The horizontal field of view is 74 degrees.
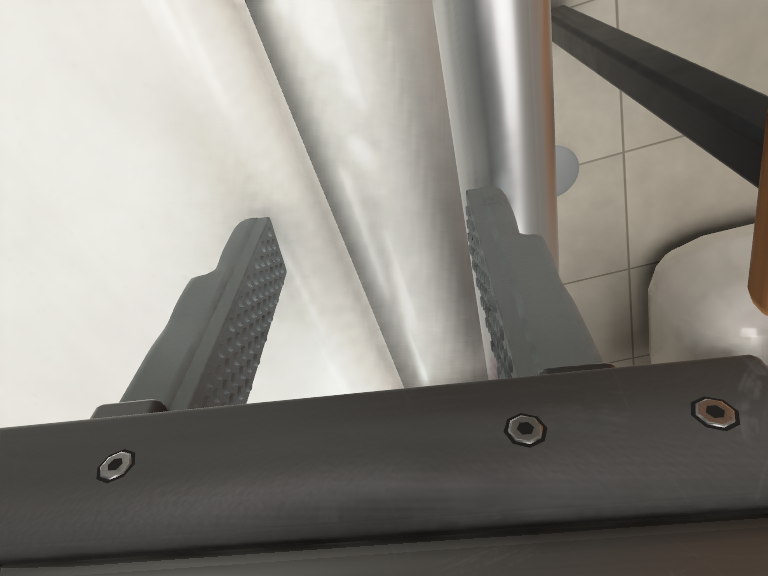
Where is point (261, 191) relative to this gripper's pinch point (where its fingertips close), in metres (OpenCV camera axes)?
(-0.034, -0.013, 0.007)

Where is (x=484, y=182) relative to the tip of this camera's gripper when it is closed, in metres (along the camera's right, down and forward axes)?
(0.035, -0.017, 0.009)

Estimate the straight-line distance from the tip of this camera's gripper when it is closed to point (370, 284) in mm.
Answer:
70

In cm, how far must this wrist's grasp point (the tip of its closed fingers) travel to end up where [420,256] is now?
7.0

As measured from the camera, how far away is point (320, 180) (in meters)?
0.19

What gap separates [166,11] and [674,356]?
1159 millimetres

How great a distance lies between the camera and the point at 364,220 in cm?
20.4

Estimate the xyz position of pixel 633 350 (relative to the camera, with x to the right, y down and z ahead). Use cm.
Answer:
(66.7, 16.7, 136.7)

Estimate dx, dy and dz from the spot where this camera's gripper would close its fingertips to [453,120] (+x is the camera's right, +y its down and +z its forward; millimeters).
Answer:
(25, -35, 6)

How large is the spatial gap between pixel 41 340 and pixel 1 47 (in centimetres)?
10.6

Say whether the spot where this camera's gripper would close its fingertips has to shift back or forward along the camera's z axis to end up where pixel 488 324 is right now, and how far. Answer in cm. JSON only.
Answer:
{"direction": "back", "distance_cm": 3.6}

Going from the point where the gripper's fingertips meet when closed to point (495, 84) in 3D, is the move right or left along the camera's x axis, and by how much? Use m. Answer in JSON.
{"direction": "right", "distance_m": 0.035}

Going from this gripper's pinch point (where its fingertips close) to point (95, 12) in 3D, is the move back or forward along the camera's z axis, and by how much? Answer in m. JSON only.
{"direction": "back", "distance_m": 0.023}

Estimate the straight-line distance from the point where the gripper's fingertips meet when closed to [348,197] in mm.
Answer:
51

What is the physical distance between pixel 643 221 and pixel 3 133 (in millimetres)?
1218

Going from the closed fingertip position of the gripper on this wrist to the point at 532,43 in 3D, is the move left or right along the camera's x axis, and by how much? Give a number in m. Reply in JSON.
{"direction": "right", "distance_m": 0.043}

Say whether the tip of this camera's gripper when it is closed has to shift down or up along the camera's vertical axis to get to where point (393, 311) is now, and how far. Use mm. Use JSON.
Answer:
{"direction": "down", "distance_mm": 27}

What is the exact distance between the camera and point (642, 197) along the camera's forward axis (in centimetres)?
111.2

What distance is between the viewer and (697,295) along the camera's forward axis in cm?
98.4

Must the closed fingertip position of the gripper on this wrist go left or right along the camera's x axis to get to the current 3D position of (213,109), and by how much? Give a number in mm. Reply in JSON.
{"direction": "left", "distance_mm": 44}
